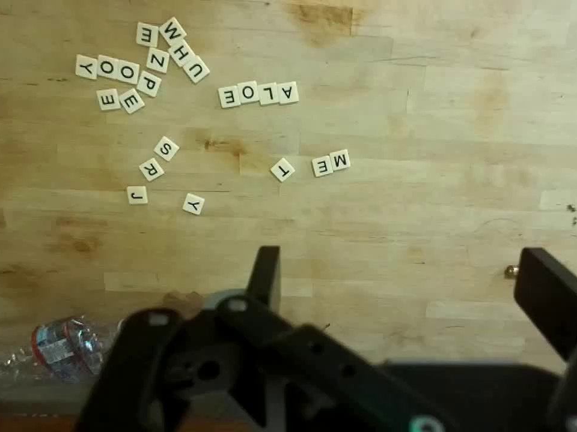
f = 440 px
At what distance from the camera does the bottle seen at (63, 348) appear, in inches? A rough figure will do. 21 inches
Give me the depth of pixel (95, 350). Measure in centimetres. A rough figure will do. 53 centimetres
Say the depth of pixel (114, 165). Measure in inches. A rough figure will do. 18 inches
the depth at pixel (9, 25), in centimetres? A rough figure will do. 42 centimetres
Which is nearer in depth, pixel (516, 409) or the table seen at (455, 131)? Pixel (516, 409)
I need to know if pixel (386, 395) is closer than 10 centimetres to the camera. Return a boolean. True
